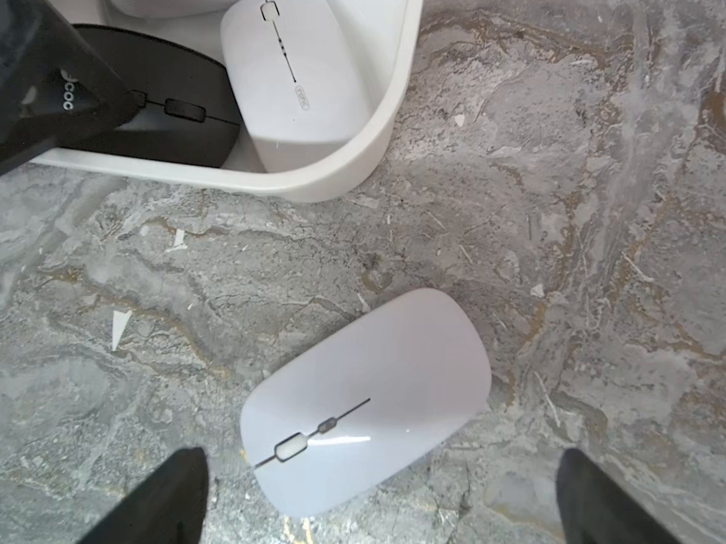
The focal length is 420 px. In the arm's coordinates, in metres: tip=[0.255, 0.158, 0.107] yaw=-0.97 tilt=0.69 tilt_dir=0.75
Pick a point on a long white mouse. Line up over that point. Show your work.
Long white mouse: pixel (300, 89)
Going straight down, the gripper lands at: (407, 410)
Gap right in the picture ≈ -0.047 m
Gap up in the picture ≈ 0.128 m
Picture right, in the arm's axes = (cos(yaw), sin(yaw)) = (cos(-0.97), sin(-0.97)) = (0.565, -0.825)
Picture up, in the arm's axes = (-sin(yaw), cos(yaw)) = (0.825, 0.565)
Move = gap right × picture right + gap up × picture up = -0.047 × (0.565, -0.825) + 0.128 × (0.825, 0.565) = (0.079, 0.111) m
New position = tip + move = (0.255, 0.158) + (0.079, 0.111) = (0.334, 0.269) m
Length of the move = √(0.079² + 0.111²) = 0.136 m
Lined up already (within 0.02 m)? 0.136 ≥ 0.02, so no
